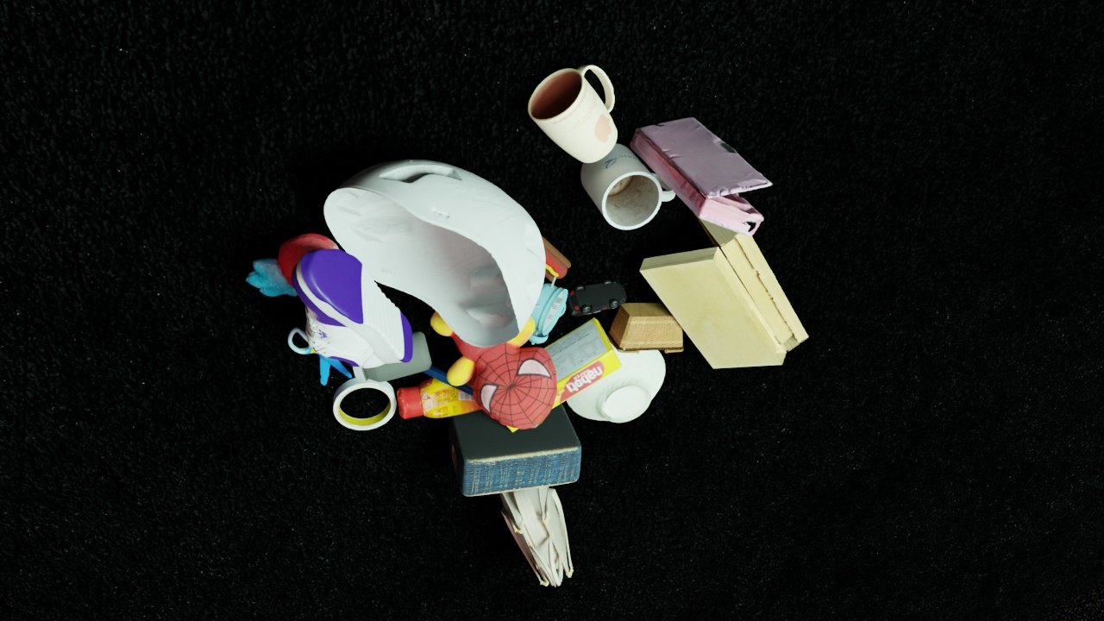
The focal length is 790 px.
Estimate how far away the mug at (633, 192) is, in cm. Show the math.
Edges: (582, 164), (644, 225)
Real size ≈ 11.8 cm
Apparent size = √((644 - 582)² + (225 - 164)²) = 87 px
Distance from the camera = focal length · real size / apparent size = 790 · 11.8 / 87 = 107.1 cm
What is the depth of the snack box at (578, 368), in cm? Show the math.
Edges: (553, 404), (620, 362)
Real size ≈ 12.3 cm
Apparent size = √((620 - 553)² + (404 - 362)²) = 79 px
Distance from the camera = focal length · real size / apparent size = 790 · 12.3 / 79 = 123.0 cm
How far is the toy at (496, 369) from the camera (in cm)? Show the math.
Edges: (446, 373), (557, 373)
Real size ≈ 15.7 cm
Apparent size = 557 - 446 = 111 px
Distance from the camera = focal length · real size / apparent size = 790 · 15.7 / 111 = 111.7 cm
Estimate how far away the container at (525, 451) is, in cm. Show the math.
Edges: (452, 458), (580, 442)
Real size ≈ 20.3 cm
Apparent size = √((580 - 452)² + (458 - 442)²) = 129 px
Distance from the camera = focal length · real size / apparent size = 790 · 20.3 / 129 = 124.3 cm
